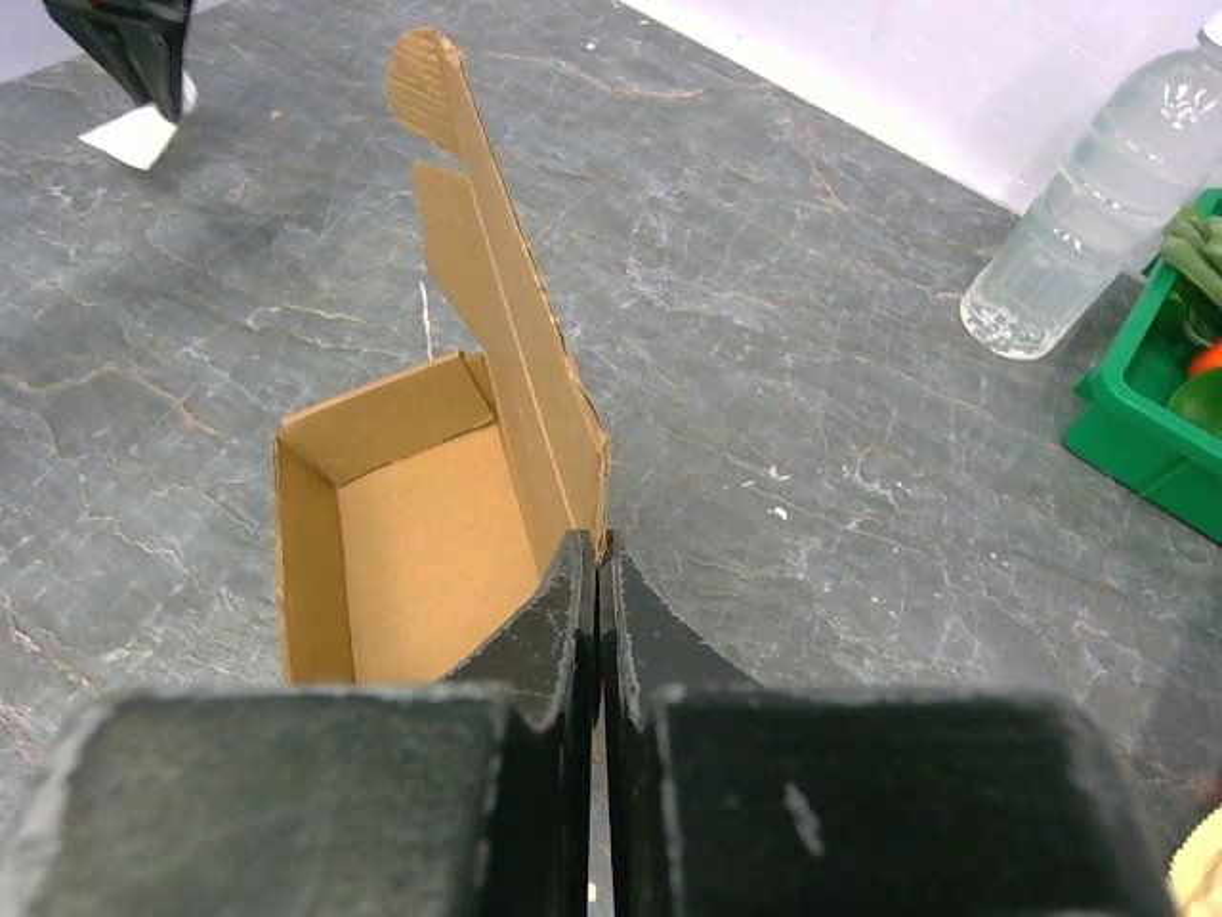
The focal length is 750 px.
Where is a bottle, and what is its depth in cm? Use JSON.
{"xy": [1148, 151], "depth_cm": 37.0}
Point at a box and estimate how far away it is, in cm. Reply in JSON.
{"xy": [1127, 430], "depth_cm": 40.4}
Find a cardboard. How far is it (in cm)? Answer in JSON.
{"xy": [430, 488], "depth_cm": 35.8}
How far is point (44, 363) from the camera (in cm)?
39.9
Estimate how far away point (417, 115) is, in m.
0.258
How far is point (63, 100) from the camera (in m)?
0.517
